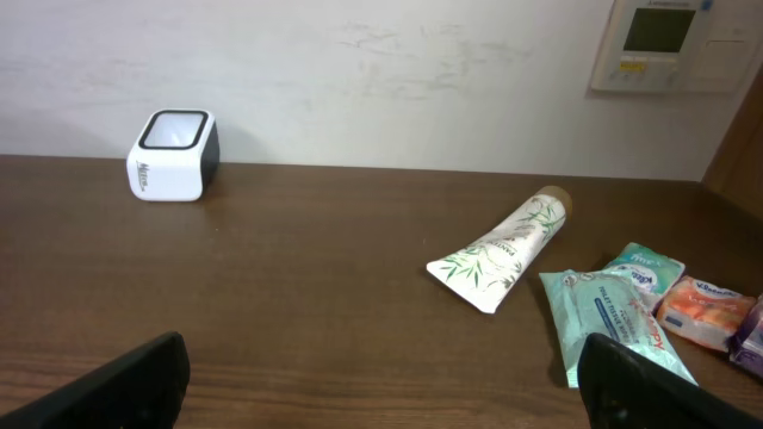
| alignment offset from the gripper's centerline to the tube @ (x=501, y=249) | 0.120 meters right / 0.121 meters down |
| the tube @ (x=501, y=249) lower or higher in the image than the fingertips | higher |
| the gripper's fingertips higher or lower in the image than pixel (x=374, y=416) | higher |
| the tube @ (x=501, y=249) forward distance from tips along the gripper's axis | 0.263 meters |
